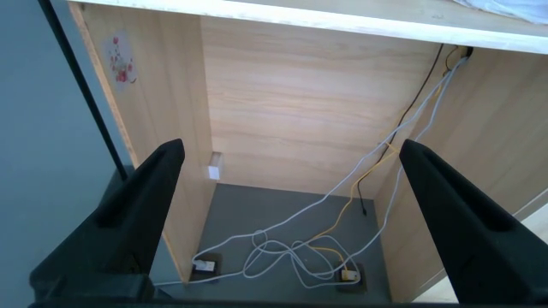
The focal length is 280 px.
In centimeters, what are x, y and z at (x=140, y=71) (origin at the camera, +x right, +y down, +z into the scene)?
(-23.1, -15.6, 49.5)

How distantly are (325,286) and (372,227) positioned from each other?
32.5 centimetres

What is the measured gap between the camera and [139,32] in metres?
0.478

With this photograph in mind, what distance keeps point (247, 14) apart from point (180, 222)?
0.653 meters

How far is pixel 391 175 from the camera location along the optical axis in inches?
43.96

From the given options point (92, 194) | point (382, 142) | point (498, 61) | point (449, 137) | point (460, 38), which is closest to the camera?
point (460, 38)

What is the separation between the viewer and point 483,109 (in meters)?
0.686

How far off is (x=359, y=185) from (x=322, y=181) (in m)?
0.155

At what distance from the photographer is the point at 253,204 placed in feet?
4.001

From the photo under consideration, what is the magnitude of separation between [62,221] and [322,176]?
1.135m

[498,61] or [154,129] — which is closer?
[154,129]

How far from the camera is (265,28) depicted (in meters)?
0.797

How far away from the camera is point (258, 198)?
4.056 ft

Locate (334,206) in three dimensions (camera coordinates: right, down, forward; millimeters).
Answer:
(261, 196, 1243)

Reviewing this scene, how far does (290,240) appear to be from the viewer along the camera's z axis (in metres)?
1.133

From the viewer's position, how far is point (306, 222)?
1186mm

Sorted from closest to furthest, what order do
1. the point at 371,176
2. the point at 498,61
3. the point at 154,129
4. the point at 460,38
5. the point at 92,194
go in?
the point at 460,38 < the point at 154,129 < the point at 498,61 < the point at 371,176 < the point at 92,194

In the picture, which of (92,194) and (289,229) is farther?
(92,194)

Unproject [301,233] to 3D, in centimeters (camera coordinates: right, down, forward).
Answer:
(11.2, 28.9, 115.7)

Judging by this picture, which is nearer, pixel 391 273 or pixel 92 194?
pixel 391 273

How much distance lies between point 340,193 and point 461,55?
69.4cm

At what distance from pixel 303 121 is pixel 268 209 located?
41.4 centimetres

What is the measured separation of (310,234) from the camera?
1.154 metres
